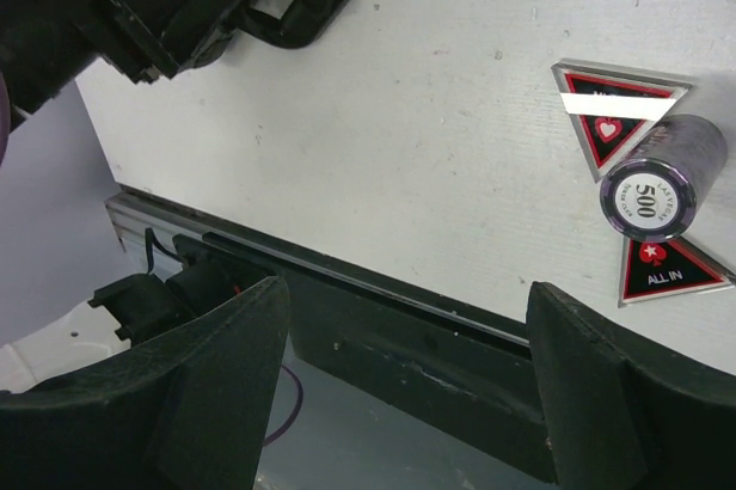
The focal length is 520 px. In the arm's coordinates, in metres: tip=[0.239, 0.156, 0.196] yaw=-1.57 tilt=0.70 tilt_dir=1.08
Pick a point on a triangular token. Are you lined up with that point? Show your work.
Triangular token: pixel (668, 269)
Spot straight below the gripper: (614, 111)
Gap right in the image ~ 0.048 m
Gap up in the image ~ -0.083 m
Image right, in the arm's axes = (cos(yaw), sin(yaw)) = (cos(-1.57), sin(-1.57)) = (0.001, -1.000)
Image up, in the arm's axes = (-sin(yaw), cos(yaw)) = (1.000, 0.001)
Move = gap right * image right + gap up * image up = 0.048 * (0.001, -1.000) + (-0.083) * (1.000, 0.001) = (-0.083, -0.048) m
Goal = tip + move = (0.239, 0.156) + (-0.083, -0.048) = (0.156, 0.108) m
Length of the move = sqrt((-0.083)**2 + (-0.048)**2) = 0.096 m
Lined up (within 0.02 m)? 0.096 >= 0.02, so no
